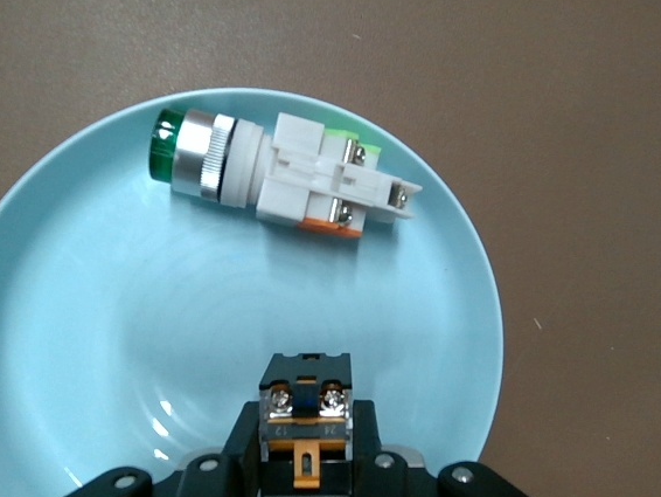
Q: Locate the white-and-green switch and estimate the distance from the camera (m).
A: (282, 173), 0.135 meters
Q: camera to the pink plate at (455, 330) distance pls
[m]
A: no pink plate in this image
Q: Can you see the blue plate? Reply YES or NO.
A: YES
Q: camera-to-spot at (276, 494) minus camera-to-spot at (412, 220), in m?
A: about -0.040 meters
